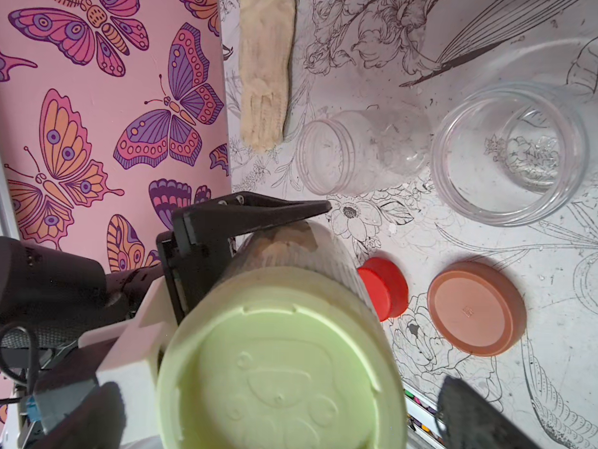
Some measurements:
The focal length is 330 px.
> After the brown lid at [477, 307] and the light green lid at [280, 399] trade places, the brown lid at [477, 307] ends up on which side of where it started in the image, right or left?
left
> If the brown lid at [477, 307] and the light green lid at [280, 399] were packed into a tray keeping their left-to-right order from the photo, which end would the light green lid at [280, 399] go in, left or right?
left
